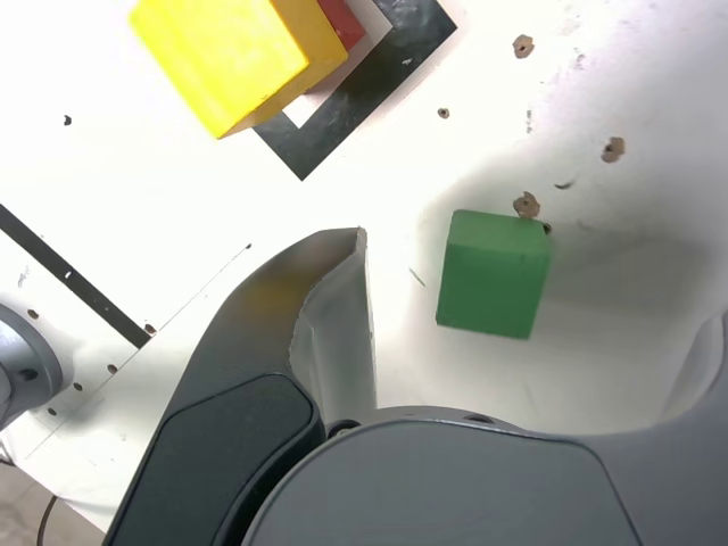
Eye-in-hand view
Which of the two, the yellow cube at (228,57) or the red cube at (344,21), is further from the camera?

the red cube

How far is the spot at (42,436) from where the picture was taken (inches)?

16.2 inches

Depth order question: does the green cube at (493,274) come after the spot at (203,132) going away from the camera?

no

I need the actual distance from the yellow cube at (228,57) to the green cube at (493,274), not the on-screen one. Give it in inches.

4.8 inches

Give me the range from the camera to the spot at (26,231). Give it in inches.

11.4 inches

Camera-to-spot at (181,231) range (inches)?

10.1 inches

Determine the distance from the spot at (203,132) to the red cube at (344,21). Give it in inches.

3.5 inches

